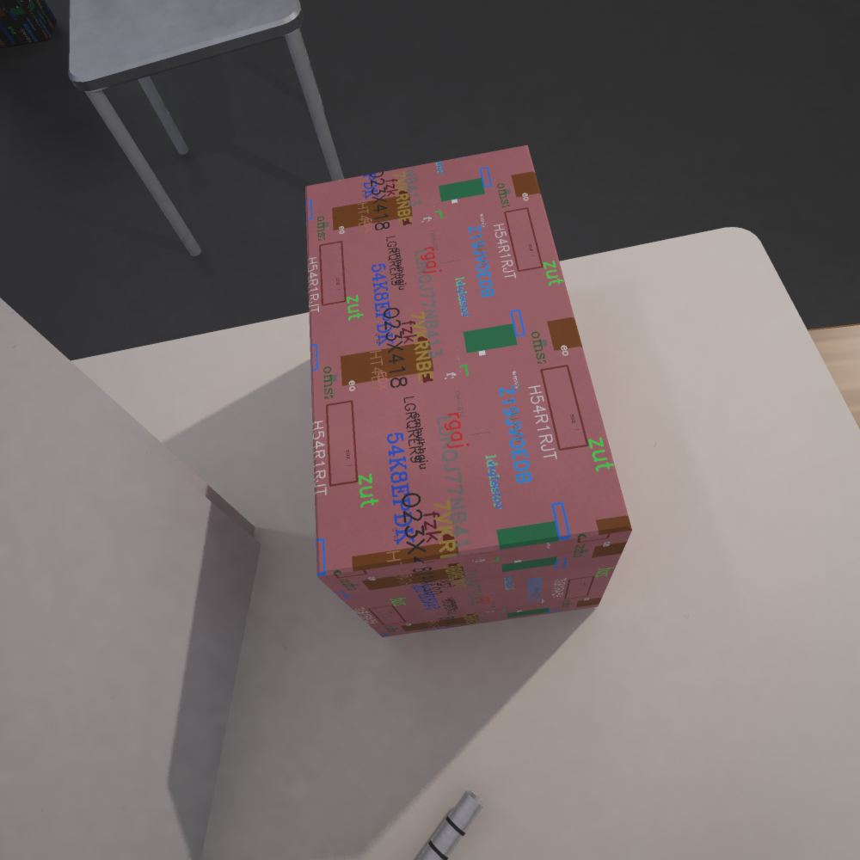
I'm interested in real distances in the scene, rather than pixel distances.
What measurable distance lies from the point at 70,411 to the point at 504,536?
0.095m

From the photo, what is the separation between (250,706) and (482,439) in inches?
4.82

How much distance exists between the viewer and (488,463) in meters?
0.152

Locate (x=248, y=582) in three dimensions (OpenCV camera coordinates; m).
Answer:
(-0.062, 0.052, 0.223)

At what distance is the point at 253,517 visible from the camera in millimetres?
238

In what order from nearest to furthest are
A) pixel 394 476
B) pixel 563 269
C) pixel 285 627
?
pixel 394 476 → pixel 285 627 → pixel 563 269

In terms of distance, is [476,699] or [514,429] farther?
[476,699]

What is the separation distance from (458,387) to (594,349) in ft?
0.355

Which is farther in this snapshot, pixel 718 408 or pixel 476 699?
pixel 718 408

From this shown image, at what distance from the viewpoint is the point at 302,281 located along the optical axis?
4.885 ft

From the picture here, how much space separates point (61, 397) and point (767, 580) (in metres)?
0.202

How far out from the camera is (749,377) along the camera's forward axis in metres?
0.239

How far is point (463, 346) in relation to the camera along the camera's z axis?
0.168 m

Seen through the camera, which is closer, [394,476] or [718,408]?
[394,476]

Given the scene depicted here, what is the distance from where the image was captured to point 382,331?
6.83 inches

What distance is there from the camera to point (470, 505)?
0.148 meters

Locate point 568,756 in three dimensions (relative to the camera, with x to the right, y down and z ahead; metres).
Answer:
(0.040, 0.095, 0.190)

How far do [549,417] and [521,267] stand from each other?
0.047 metres

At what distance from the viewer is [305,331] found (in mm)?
275

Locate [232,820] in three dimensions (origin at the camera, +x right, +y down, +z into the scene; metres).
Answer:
(-0.059, 0.116, 0.194)

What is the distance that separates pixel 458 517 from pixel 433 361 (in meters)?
0.043

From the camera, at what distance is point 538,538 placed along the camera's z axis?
142 millimetres

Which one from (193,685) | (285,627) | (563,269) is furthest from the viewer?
(563,269)
